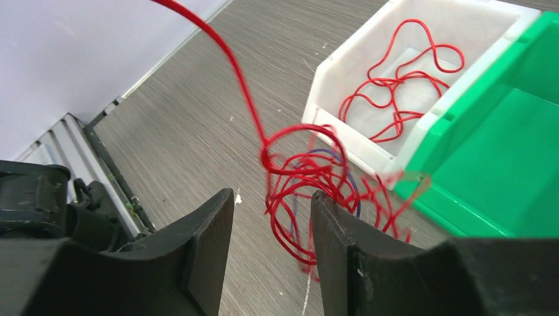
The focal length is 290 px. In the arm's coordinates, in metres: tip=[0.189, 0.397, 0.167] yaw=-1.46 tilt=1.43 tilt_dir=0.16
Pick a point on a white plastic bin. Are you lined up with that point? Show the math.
White plastic bin: at (478, 26)
Where the gripper would land, going straight down: (324, 258)
Error right in the picture ≈ 0.176 m
Error up in the picture ≈ 0.185 m
Picture right, in the arm's axes = (cos(yaw), sin(yaw)) = (cos(-1.46), sin(-1.46)) = (0.111, -0.994)
Picture up, in the arm's axes = (-sin(yaw), cos(yaw)) = (0.994, 0.111)
Move = error right × picture right + error up × picture up = 0.176 × (0.111, -0.994) + 0.185 × (0.994, 0.111) = (0.203, -0.154) m
New position = tip + move = (0.189, 0.397) + (0.203, -0.154) = (0.392, 0.243) m
Length of the move = √(0.203² + (-0.154)²) = 0.255 m
Lined up (within 0.02 m)? 0.255 ≥ 0.02, so no
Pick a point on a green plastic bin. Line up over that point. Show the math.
Green plastic bin: at (488, 153)
Where the gripper would land, going straight down: (324, 258)
Error right in the picture ≈ 0.163 m
Error up in the picture ≈ 0.082 m
Picture right, in the arm's axes = (cos(yaw), sin(yaw)) = (cos(-1.46), sin(-1.46)) = (0.111, -0.994)
Picture up, in the arm's axes = (-sin(yaw), cos(yaw)) = (0.994, 0.111)
Move = error right × picture right + error up × picture up = 0.163 × (0.111, -0.994) + 0.082 × (0.994, 0.111) = (0.100, -0.153) m
New position = tip + move = (0.189, 0.397) + (0.100, -0.153) = (0.289, 0.244) m
Length of the move = √(0.100² + (-0.153)²) = 0.183 m
Lined up to begin with (within 0.02 m)? 0.183 ≥ 0.02, so no
